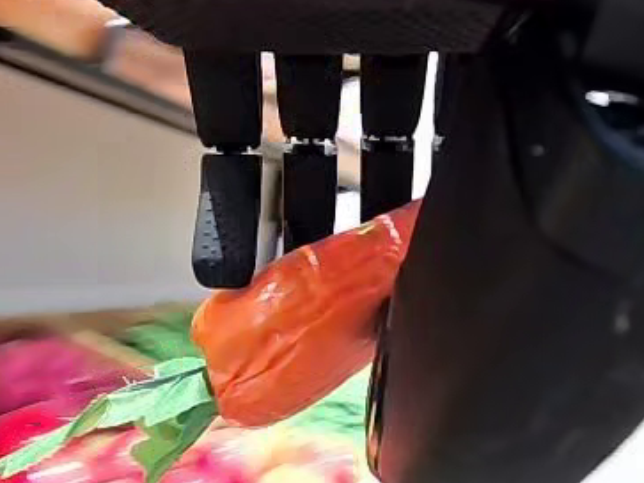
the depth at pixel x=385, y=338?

9.4 cm

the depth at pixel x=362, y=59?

13.4 cm

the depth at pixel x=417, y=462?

8.9 cm

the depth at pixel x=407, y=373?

8.4 cm

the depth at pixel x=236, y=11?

7.4 cm

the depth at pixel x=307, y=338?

11.1 cm

